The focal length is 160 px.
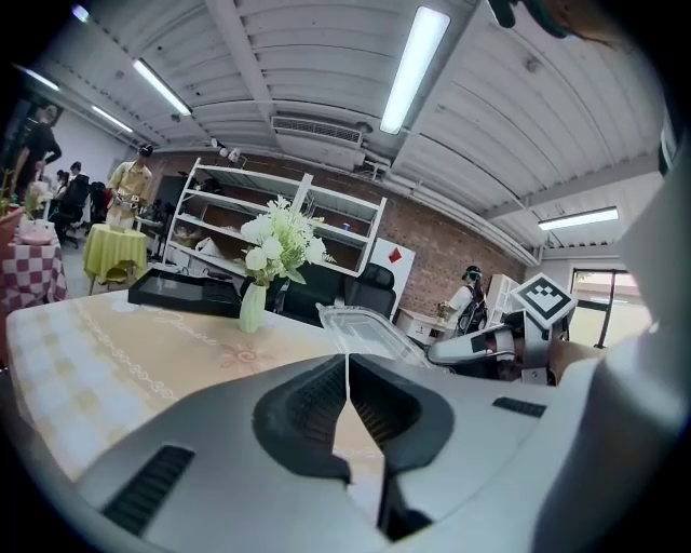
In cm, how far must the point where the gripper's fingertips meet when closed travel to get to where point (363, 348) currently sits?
10.0

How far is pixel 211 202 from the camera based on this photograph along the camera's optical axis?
7.121 feet

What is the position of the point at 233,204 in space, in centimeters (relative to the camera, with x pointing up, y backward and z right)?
(100.9, -192.7, -156.1)

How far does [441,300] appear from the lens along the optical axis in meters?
2.58

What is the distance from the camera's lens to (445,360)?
171 millimetres

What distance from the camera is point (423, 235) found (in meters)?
2.53

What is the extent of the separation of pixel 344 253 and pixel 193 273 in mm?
2324

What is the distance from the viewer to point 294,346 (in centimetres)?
39.1

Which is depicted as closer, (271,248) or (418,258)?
(271,248)

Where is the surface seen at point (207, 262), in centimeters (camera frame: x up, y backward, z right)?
(20.5, -207.0, -210.2)

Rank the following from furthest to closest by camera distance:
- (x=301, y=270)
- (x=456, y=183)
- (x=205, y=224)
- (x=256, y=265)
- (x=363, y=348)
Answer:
(x=456, y=183)
(x=205, y=224)
(x=301, y=270)
(x=256, y=265)
(x=363, y=348)

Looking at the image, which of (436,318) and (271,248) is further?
(436,318)

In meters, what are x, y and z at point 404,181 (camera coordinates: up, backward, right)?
(1.348, -2.064, 0.845)

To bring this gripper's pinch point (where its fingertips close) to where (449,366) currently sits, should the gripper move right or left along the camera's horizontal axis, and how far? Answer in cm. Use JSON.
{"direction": "right", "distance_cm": 12.8}

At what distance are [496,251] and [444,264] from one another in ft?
4.61

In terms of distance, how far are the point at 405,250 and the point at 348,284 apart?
101.4cm

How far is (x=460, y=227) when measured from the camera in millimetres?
2540

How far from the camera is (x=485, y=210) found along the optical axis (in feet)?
7.58

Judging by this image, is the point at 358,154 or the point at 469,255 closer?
the point at 358,154

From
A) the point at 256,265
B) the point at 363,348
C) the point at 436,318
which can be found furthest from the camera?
the point at 436,318

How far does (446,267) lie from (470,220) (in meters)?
0.90

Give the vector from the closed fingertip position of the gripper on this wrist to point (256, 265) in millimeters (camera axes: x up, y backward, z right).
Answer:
(73, -160, -166)

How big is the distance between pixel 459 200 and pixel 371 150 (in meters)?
1.75

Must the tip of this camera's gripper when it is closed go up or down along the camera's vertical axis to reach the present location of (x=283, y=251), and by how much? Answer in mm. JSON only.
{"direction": "up", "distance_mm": 101}

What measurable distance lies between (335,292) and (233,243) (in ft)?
5.91

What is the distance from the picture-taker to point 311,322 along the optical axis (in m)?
1.48

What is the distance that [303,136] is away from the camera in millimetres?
1818
